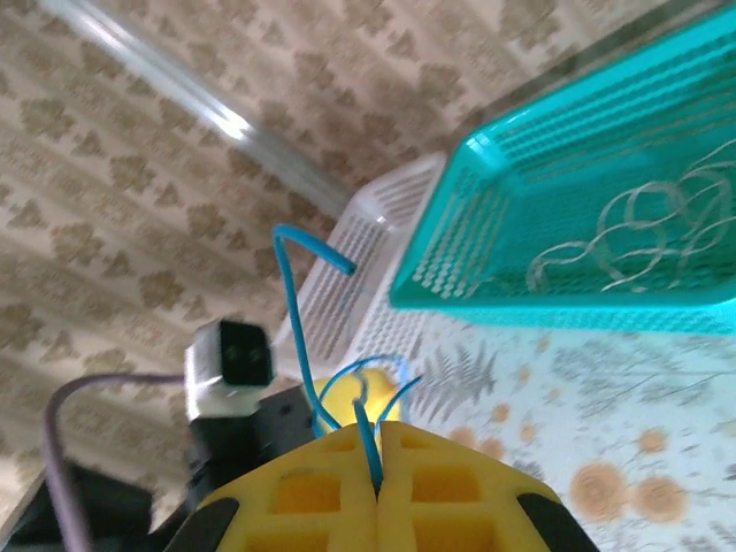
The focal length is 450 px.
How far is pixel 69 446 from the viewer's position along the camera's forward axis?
619 millimetres

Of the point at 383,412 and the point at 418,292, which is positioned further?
the point at 418,292

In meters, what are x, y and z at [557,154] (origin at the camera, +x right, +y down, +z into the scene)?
(0.215, -0.140, 0.516)

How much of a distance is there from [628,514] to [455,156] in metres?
0.41

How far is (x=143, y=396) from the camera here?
679 millimetres

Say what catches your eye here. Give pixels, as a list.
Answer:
- blue cable (294, 311)

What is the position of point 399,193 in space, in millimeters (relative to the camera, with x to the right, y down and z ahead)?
(46, -134, 736)

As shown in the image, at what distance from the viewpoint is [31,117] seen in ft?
2.16

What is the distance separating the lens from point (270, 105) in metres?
0.77

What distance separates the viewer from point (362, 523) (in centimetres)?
5.8

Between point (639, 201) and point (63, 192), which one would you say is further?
point (63, 192)

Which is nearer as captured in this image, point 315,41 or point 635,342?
point 635,342

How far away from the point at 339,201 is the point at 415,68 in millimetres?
355

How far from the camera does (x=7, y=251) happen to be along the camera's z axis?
0.62 meters

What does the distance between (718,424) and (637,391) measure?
0.185ft

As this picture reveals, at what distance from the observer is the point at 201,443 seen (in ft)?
0.71

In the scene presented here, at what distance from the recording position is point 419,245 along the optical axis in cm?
52.8

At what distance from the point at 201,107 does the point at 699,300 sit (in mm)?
783
